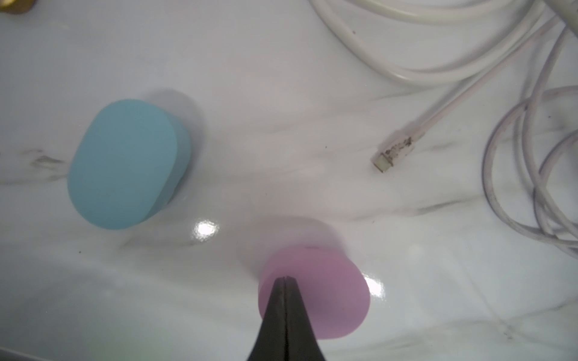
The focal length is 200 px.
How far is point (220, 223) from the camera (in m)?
0.120
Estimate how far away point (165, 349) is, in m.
0.125
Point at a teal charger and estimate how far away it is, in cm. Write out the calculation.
Pixel: (131, 159)
Endpoints: (96, 225), (159, 107)
Size in the image = √((159 - 96)² + (225 - 107)²) = 134 px
Real size ≈ 5.9 cm
Depth = focal length · real size / size in the image = 200 · 5.9 / 134 = 8.8 cm
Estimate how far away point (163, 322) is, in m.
0.123
